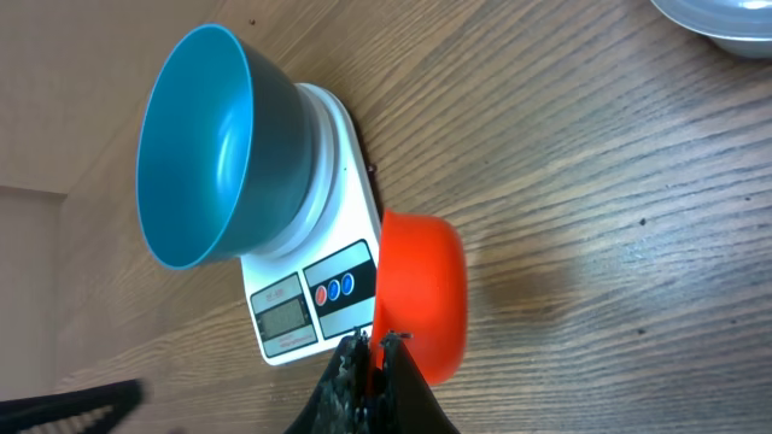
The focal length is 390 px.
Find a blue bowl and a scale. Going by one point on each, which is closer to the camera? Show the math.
Blue bowl: at (223, 156), depth ≈ 34.2 cm
Scale: at (309, 271), depth ≈ 29.6 cm
Compare the depths: 29.6 < 34.2
Closer to the camera: scale
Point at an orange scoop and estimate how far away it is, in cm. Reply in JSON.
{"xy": [422, 265], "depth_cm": 12.6}
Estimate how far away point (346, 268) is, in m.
0.274
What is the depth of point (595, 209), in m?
0.199
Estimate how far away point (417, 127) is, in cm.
27.3
